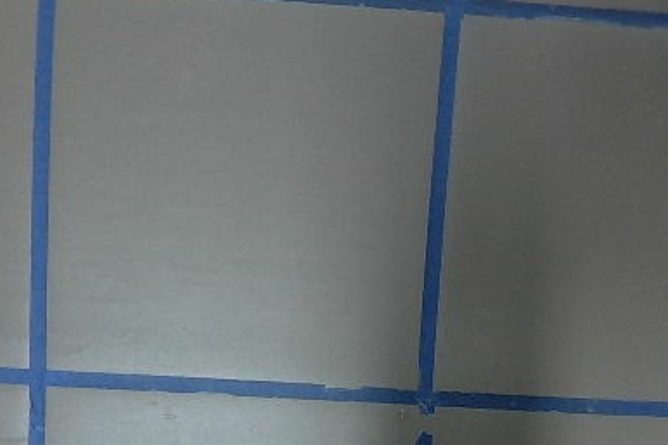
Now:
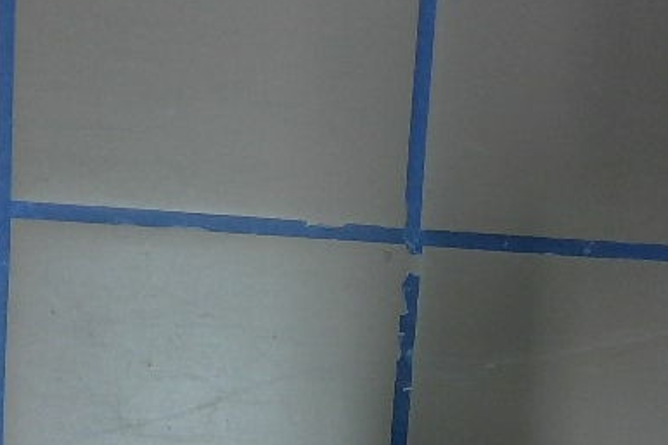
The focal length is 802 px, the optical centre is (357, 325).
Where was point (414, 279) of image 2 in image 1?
[427, 437]
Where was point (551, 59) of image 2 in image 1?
[555, 232]
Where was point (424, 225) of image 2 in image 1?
[436, 387]
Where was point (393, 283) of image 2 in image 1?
[407, 441]
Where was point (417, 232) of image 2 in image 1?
[430, 394]
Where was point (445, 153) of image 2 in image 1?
[455, 320]
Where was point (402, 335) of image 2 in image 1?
out of view
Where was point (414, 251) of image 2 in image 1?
[427, 411]
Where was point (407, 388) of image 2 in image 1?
out of view
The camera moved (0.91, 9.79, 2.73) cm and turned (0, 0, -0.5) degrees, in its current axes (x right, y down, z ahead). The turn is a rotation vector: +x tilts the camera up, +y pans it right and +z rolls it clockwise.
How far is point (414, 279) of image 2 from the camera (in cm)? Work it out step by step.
Same point in image 1: (427, 437)
Lens distortion: small
Corrected for the turn = (427, 437) rotated by (0, 0, 0.5) degrees = (426, 438)
Disparity in y = 438 - 279 = 159 px
Pixels from centre = 438 - 325 = 113 px
Depth = (focal length * move down - pixels from centre * move ahead) / disparity = (802 * 9.79 - 113 * 2.73) / 159 = (7851.58 - 308.49) / 159 = 7543.09 / 159 = 47.4 cm
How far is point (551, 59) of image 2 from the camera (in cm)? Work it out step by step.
Same point in image 1: (555, 232)
Lens distortion: small
Corrected for the turn = (555, 232) rotated by (0, 0, 0.5) degrees = (556, 234)
Disparity in y = 234 - 59 = 175 px
Pixels from centre = 234 - 325 = -91 px
Depth = (focal length * move down - pixels from centre * move ahead) / disparity = (802 * 9.79 - (-91) * 2.73) / 175 = (7851.58 - (-248.43)) / 175 = 8100.01 / 175 = 46.3 cm
